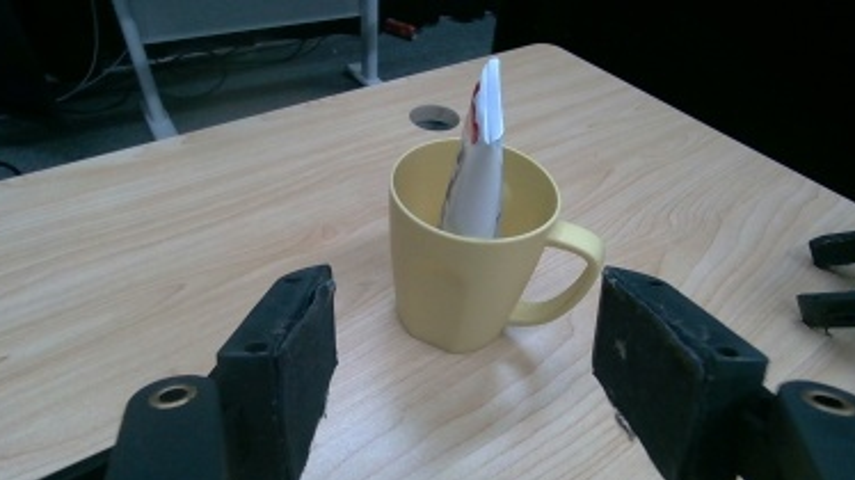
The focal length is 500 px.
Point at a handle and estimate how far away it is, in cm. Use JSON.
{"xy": [570, 238], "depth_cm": 24.4}
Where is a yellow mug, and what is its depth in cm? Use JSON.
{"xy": [460, 275], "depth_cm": 24.4}
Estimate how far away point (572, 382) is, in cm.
29.5
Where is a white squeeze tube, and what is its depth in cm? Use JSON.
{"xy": [474, 197], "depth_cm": 21.1}
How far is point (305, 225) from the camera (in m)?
0.370
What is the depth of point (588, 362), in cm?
30.6
